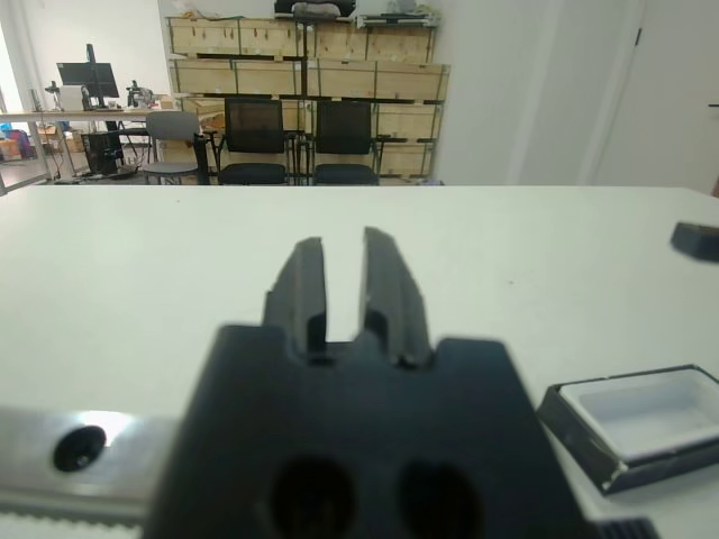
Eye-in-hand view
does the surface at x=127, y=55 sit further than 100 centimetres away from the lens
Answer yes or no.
yes
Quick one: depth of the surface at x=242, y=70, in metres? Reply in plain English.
The surface at x=242, y=70 sits 2.385 metres from the camera.
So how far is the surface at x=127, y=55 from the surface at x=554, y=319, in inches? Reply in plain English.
Straight-line distance, the surface at x=127, y=55 to the surface at x=554, y=319: 157.6 inches.
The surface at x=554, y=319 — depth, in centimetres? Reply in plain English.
The camera is separated from the surface at x=554, y=319 by 26.6 centimetres.
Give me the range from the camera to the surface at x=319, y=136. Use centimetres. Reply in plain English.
The surface at x=319, y=136 lies at roughly 232.8 centimetres from the camera.
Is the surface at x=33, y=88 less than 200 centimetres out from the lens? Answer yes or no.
no
